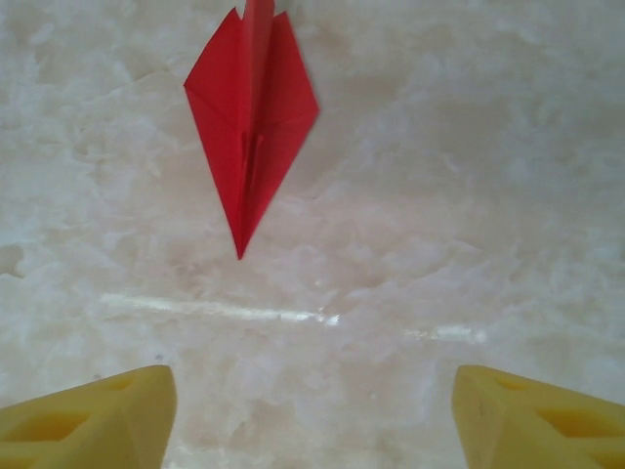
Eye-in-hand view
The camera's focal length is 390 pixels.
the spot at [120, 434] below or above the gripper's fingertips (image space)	below
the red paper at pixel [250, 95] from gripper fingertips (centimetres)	23.9
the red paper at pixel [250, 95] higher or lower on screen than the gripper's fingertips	higher
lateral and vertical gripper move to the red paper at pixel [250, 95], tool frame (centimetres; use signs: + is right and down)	[-4.5, -4.5]
